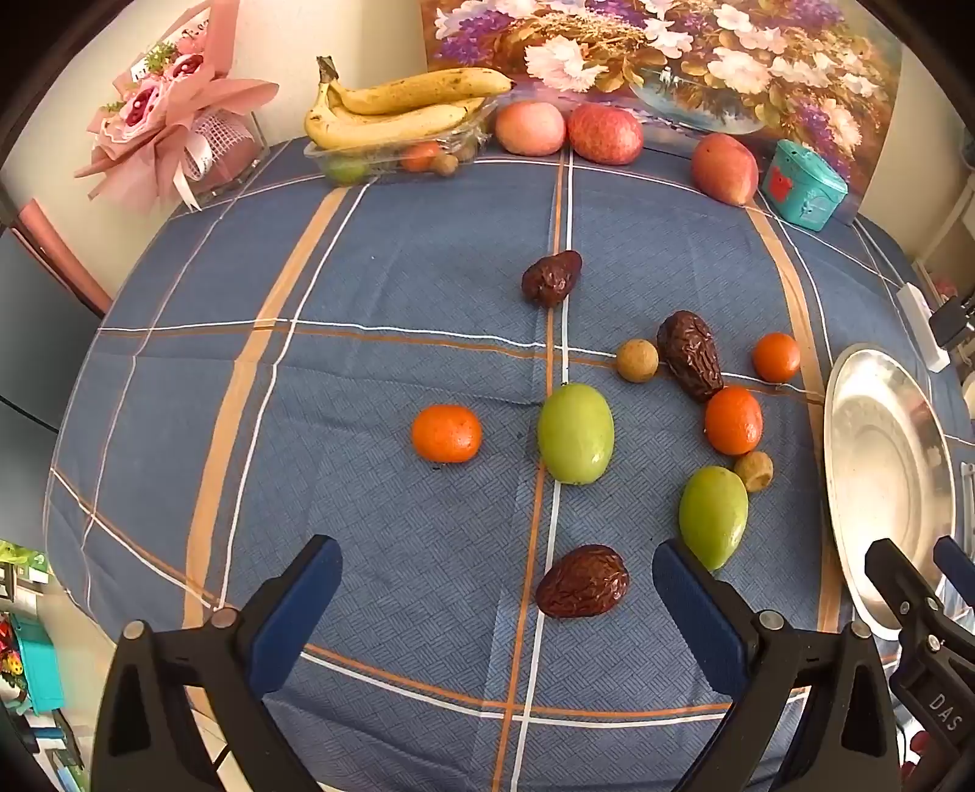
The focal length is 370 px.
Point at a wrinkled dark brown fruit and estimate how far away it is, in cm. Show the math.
Location: (549, 279)
Opposite edges: (535, 262), (571, 290)
Apparent size = √((571 − 535)² + (290 − 262)²) = 46 px
Actual size ≈ 2.8 cm
Distance from the camera = focal length × actual size / apparent size = 370 × 2.8 / 46 = 22.5 cm
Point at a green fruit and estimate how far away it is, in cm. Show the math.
Location: (577, 419)
Opposite edges: (575, 383), (575, 484)
Apparent size = 484 − 383 = 101 px
Actual size ≈ 4.9 cm
Distance from the camera = focal length × actual size / apparent size = 370 × 4.9 / 101 = 18.0 cm
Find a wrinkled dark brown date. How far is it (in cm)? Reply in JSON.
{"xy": [587, 581], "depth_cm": 15.5}
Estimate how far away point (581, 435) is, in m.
0.173
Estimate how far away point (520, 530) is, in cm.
18.8
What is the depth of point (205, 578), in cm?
18.1
